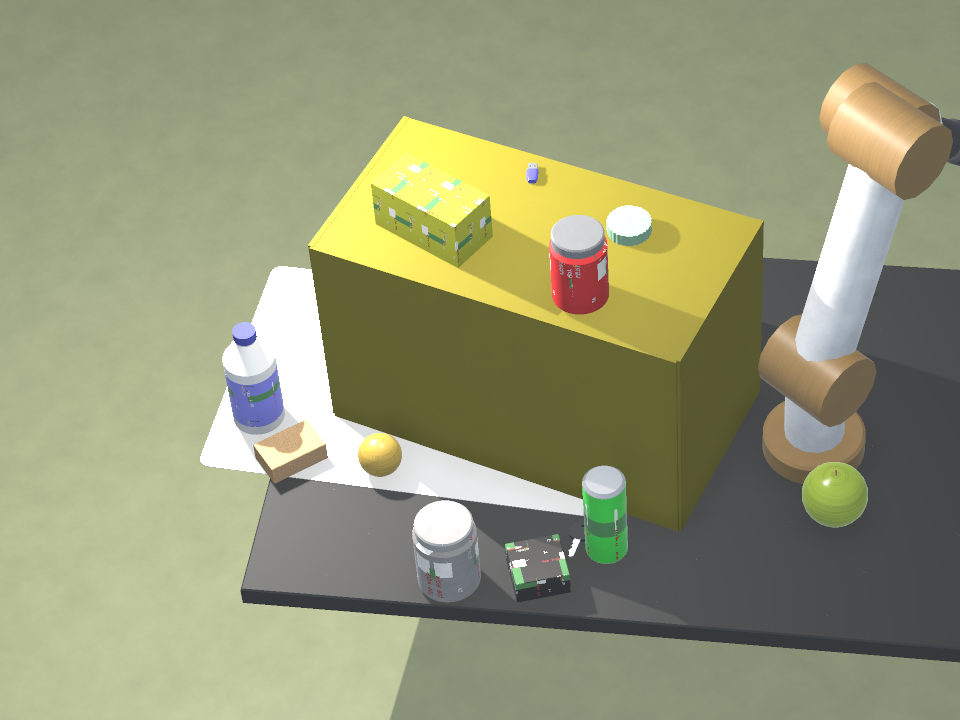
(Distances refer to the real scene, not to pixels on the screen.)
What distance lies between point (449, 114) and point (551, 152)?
218 mm

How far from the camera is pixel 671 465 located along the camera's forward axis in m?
3.311

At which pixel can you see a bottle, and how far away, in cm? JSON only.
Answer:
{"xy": [253, 382], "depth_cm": 348.0}

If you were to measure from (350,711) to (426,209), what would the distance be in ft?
3.552

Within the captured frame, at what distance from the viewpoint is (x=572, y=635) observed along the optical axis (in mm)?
4149

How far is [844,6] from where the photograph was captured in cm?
512.0

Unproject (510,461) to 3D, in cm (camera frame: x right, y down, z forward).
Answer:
(3.9, 13.0, 345.8)

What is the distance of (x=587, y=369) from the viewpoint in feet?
10.681

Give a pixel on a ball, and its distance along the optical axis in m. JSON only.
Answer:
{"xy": [379, 454], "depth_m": 3.450}

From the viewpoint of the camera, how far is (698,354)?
3234 mm

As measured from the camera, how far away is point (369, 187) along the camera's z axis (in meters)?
3.408

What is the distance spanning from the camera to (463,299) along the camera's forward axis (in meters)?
3.271

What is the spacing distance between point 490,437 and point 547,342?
23.2 centimetres

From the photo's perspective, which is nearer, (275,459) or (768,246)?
(275,459)

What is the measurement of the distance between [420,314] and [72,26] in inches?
82.75

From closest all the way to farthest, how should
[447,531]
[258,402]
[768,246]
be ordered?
[447,531] → [258,402] → [768,246]

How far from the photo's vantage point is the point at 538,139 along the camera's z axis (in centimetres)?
491.9

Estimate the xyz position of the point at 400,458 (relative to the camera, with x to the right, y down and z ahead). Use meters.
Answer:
(-0.102, 0.126, 3.470)

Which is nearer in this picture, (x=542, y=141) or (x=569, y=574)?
(x=569, y=574)
